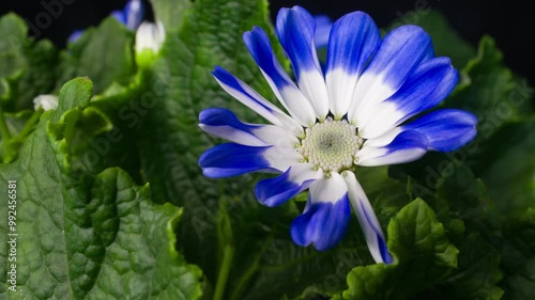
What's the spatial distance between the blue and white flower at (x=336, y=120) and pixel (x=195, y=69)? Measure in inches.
1.7 inches.
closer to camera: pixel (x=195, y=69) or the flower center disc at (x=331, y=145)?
The flower center disc at (x=331, y=145).
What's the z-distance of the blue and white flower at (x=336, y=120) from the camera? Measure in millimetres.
240 millimetres.
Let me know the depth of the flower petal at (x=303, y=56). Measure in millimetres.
240 millimetres.
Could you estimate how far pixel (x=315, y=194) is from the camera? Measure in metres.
0.223 metres.
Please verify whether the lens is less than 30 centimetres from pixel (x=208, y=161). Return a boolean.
True
